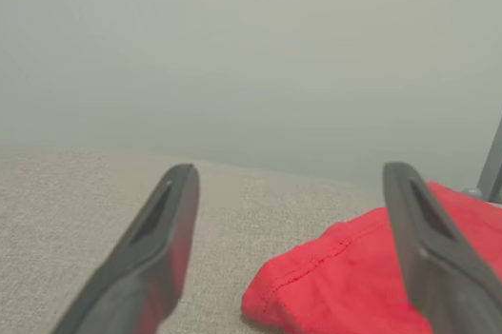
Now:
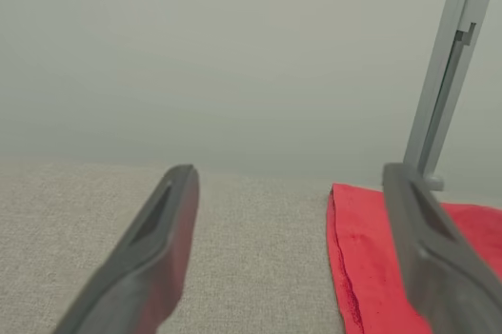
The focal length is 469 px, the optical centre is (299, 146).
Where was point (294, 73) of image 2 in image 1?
[378, 82]
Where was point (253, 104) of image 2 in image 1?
[336, 110]
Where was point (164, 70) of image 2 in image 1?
[253, 75]
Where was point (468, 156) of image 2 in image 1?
out of view
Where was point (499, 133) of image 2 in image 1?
out of view
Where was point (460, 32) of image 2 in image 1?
out of view
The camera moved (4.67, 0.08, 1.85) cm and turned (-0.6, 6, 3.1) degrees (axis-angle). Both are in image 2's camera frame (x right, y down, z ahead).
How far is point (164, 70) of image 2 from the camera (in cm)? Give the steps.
Same point in image 1: (253, 75)
Lens distortion: small
Without the rotation = (253, 75) rotated by (0.6, -6, -3.1) degrees = (199, 73)
Parallax in x = 199 - 164 = 35 px
Pixels from centre = 199 - 299 = -100 px
Depth = (focal length * move right - pixels from centre * move ahead) / parallax = (469 * 4.67 - (-100) * 1.85) / 35 = (2190.23 - (-185)) / 35 = 2375.23 / 35 = 67.9 cm
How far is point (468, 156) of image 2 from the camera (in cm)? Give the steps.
Same point in image 1: out of view, so can't triangulate
Depth by eye ≈ 81.1 cm
